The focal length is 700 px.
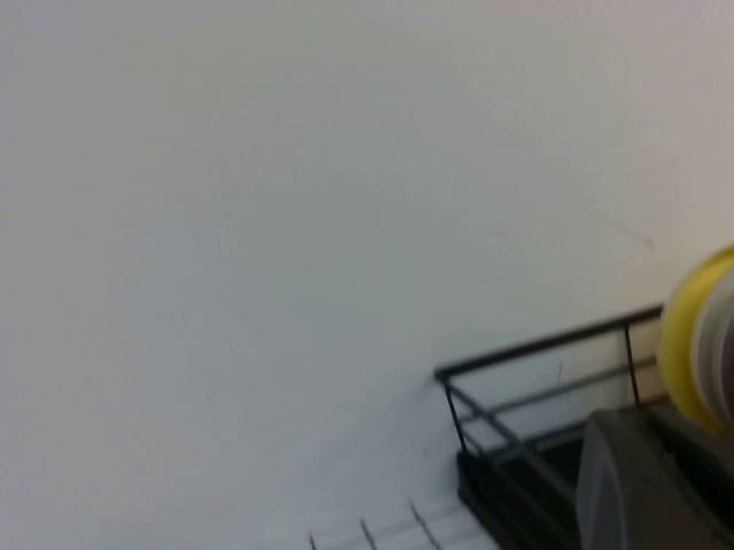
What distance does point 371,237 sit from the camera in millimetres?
571

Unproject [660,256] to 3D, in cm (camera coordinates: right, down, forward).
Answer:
(27.2, -2.4, 65.8)

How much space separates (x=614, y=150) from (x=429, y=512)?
366 millimetres

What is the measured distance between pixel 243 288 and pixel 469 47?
0.865 ft

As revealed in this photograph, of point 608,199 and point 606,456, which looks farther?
point 608,199

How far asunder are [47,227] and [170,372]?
0.14 metres

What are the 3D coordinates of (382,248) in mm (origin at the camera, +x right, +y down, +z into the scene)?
(11, -28, 576)

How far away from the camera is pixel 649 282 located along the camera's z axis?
661 millimetres

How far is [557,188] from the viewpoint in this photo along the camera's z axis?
60.9 cm

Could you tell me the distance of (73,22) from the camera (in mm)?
476

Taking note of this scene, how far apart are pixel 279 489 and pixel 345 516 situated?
0.226 ft

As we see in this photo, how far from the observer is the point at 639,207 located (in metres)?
0.64

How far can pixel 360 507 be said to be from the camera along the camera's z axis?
631 mm

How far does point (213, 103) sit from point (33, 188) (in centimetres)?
13.9

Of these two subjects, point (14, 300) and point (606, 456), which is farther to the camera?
point (14, 300)

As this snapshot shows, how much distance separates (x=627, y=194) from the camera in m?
0.63

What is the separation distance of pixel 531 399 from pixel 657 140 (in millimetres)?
260

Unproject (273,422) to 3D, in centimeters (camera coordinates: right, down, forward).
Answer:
(-8.1, 11.9, 58.8)

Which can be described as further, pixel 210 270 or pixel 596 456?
pixel 210 270

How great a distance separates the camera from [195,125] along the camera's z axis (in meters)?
0.51

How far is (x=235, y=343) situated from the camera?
0.56 meters
